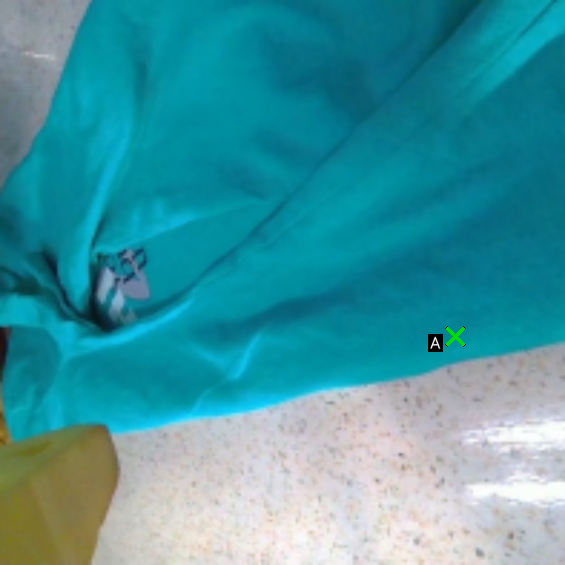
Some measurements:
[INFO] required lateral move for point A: right
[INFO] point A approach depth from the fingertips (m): 0.067
